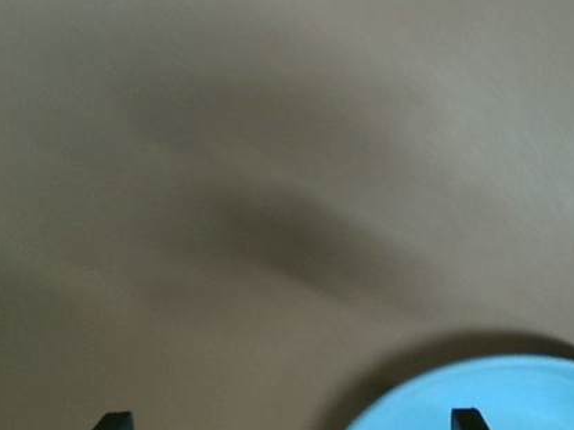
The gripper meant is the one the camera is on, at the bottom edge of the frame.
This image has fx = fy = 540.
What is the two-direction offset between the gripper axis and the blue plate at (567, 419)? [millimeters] right 126 / down 46
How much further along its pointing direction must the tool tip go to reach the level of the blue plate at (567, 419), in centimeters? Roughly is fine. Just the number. 9
